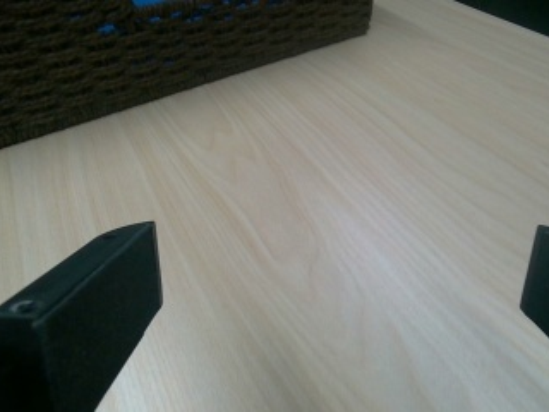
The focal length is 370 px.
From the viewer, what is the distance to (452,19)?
0.407m

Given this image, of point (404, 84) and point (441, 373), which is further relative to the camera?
point (404, 84)

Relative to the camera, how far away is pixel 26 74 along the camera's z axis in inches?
10.80

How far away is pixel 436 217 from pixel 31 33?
290mm

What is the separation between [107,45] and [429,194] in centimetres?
25.5

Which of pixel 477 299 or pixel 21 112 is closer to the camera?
pixel 477 299

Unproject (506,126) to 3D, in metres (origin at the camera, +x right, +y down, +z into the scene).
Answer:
(0.178, -0.061, 0.271)

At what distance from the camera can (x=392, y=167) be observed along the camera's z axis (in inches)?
9.84

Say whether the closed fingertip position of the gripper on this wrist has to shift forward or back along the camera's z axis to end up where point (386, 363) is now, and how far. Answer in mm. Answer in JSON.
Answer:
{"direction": "forward", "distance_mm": 52}

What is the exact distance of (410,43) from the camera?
0.373m

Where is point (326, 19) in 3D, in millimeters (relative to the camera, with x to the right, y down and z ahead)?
(51, -181, 358)

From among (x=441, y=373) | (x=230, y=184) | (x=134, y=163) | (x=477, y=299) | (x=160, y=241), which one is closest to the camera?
(x=441, y=373)

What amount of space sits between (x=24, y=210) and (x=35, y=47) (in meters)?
0.112

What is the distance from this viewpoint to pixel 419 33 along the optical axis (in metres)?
0.388

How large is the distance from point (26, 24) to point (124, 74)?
6.6 cm

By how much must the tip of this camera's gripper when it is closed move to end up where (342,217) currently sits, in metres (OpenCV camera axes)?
(0.024, 0.000, 0.112)

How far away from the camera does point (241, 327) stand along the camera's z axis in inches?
7.19

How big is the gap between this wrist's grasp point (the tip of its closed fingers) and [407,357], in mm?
92

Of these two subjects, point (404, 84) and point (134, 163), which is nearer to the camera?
point (134, 163)

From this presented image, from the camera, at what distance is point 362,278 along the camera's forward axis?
7.63 inches

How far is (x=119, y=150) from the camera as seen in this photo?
28.8 cm

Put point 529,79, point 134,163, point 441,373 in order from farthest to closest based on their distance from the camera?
point 529,79 > point 134,163 > point 441,373

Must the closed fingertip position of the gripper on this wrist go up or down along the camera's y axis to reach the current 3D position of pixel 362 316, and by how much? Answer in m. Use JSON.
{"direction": "down", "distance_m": 0.048}

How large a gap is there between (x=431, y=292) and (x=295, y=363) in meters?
0.077

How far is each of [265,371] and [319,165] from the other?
0.141 meters

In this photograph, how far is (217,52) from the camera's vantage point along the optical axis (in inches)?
12.91

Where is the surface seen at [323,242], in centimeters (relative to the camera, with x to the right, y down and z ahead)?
(2.8, 2.1, 21.2)
